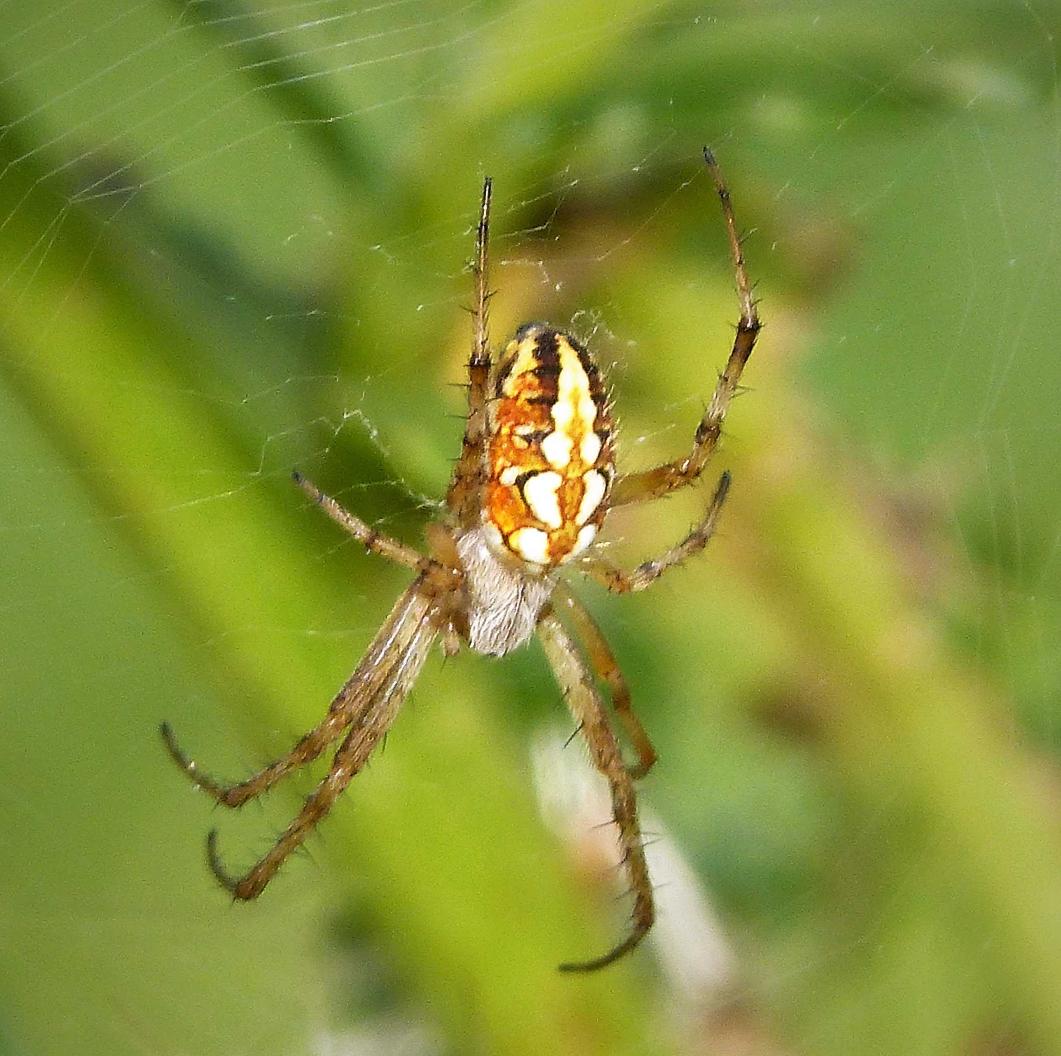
1. Give the true size of the spider seen at x=512, y=568 along its longest axis. Roughly is fine. Tell me briefly.
Probably 2 cm.
2. Give me the depth of the spider seen at x=512, y=568. Roughly is fine. Answer in a sentence.
Its depth is about 4 cm.
